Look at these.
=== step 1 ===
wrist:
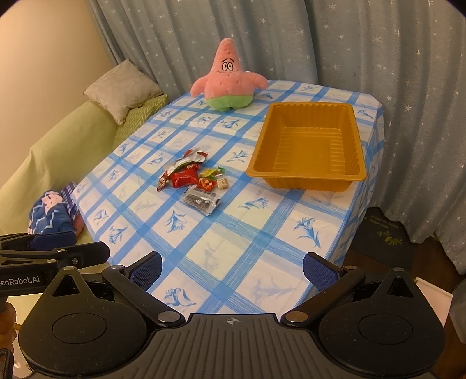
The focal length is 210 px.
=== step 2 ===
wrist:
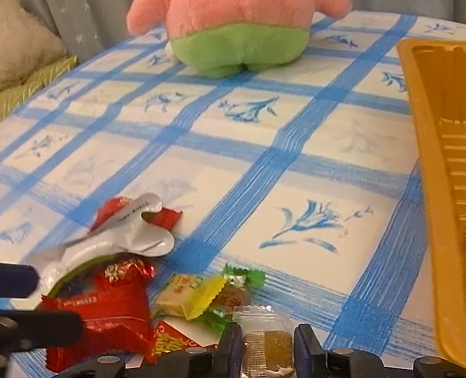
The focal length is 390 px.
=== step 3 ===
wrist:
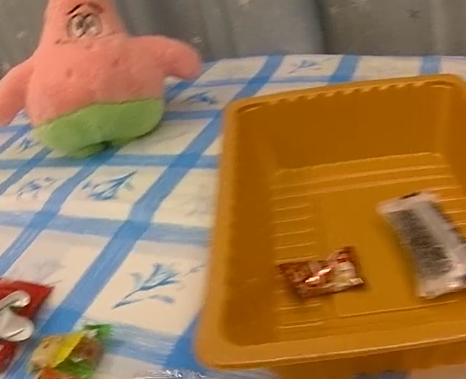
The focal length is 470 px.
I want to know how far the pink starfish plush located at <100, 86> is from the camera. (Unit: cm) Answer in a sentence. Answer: The depth of the pink starfish plush located at <100, 86> is 49.2 cm.
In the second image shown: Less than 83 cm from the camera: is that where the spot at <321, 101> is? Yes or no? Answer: Yes.
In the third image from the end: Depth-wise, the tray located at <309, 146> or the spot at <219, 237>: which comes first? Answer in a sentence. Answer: Between the tray located at <309, 146> and the spot at <219, 237>, the one that comes first in depth is the spot at <219, 237>.
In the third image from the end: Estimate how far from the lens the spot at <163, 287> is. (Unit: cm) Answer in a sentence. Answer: Looking through the camera, the spot at <163, 287> is about 35.2 cm away.
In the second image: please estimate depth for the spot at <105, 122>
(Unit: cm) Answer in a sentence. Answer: From the lens, the spot at <105, 122> is about 44.2 cm away.
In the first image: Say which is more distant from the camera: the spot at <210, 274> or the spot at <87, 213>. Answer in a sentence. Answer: Of the spot at <210, 274> and the spot at <87, 213>, the one sitting further away is the spot at <87, 213>.
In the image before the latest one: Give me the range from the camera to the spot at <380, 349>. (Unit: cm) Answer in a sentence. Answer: The camera is separated from the spot at <380, 349> by 17.5 cm.
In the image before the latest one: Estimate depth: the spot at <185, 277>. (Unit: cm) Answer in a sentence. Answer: From where the picture was taken, the spot at <185, 277> is about 22.2 cm away.
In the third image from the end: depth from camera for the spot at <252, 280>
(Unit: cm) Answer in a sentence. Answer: Along the camera's viewing axis, the spot at <252, 280> is 32.6 cm out.
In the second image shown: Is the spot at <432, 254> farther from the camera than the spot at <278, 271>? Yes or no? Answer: No.
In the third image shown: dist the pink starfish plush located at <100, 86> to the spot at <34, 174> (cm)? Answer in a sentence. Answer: The spot at <34, 174> lies at a distance from the pink starfish plush located at <100, 86> of about 15.4 cm.
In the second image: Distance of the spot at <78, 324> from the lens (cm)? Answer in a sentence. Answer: From the lens, the spot at <78, 324> is about 17.5 cm away.
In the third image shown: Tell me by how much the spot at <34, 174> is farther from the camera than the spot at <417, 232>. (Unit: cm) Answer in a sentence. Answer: The depth gap between the spot at <417, 232> and the farther spot at <34, 174> is 26.0 cm.
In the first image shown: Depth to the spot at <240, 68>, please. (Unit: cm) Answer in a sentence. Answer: Measured from the camera, the spot at <240, 68> is 63.1 cm away.
